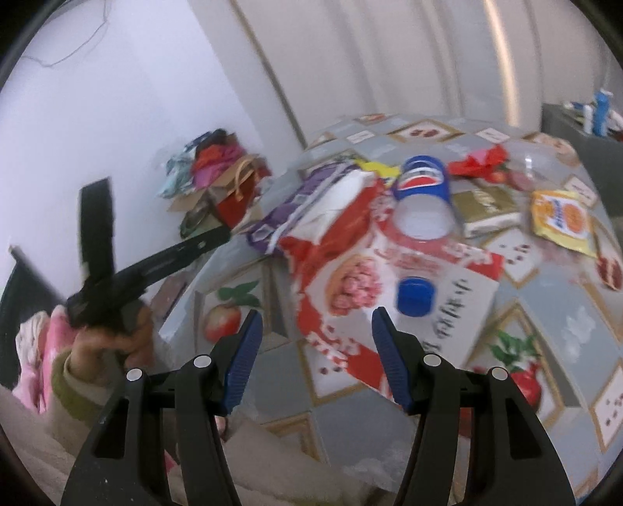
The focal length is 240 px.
Query: If I'm looking through this camera, how far away is the spot at (393, 151) (cm)? Tell me briefly.
Result: The range from the camera to the spot at (393, 151) is 38.7 centimeters.
Query: If I'm looking through this camera, how far away is the spot at (161, 180) (cm)? Tell me briefly.
Result: The range from the camera to the spot at (161, 180) is 117.7 centimeters.
Query: If I'm looking through this camera, how far away is the spot at (149, 91) (cm)? Tell me briefly.
Result: The range from the camera to the spot at (149, 91) is 90.0 centimeters.
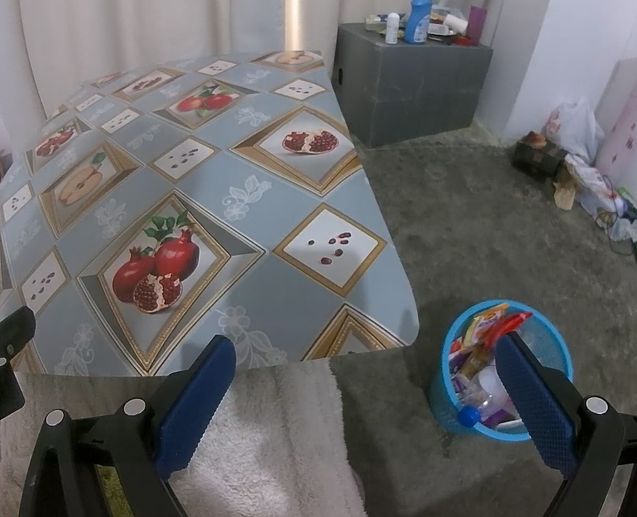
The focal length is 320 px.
Query: If I'm looking through this camera, how far away is the spot at (541, 28) (cm)? Tell me briefly.
Result: The range from the camera to the spot at (541, 28) is 74.1 centimeters.
Query: If I'm looking through this camera, how far away is the spot at (273, 14) (cm)? Tell me briefly.
Result: The range from the camera to the spot at (273, 14) is 89.0 centimeters.
Query: If I'm looking through this camera, how far away is the spot at (385, 486) (cm)? Tell me briefly.
Result: The range from the camera to the spot at (385, 486) is 48.3 centimeters.
